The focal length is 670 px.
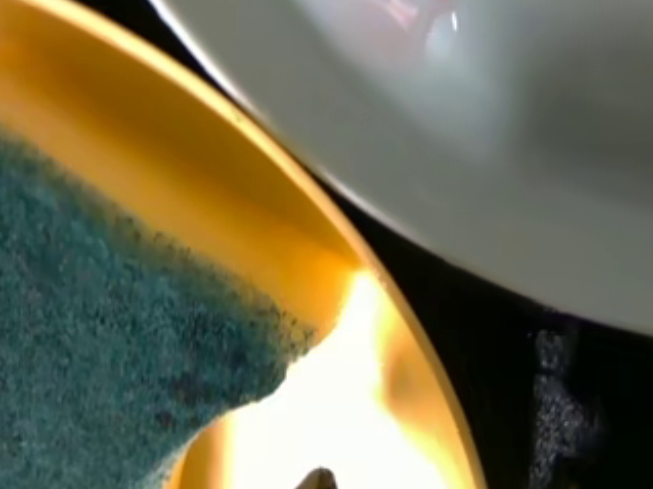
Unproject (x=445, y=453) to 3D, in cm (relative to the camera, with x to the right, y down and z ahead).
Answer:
(1.8, 3.2, 9.9)

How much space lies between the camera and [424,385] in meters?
0.10

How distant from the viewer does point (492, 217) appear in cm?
9.2

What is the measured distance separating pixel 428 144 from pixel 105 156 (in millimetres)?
48

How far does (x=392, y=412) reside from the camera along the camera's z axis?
0.336 ft

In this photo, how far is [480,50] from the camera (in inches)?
3.51

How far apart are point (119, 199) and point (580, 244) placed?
68 mm

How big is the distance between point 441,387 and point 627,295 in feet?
0.10

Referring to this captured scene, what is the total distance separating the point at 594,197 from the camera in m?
0.09

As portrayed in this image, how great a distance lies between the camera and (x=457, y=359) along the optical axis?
0.336ft

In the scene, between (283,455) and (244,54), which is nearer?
(244,54)

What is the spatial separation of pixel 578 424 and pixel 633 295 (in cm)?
2.4

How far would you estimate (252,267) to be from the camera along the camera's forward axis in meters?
0.10

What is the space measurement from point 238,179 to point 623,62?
0.185 ft

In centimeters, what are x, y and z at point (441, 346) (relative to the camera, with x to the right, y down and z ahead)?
(1.8, 1.6, 10.2)

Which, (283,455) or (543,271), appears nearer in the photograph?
(543,271)

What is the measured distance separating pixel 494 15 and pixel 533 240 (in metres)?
0.03

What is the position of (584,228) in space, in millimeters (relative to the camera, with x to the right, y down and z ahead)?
(37, -2, 90)

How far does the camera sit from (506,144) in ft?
0.30

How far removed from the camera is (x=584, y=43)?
85 millimetres
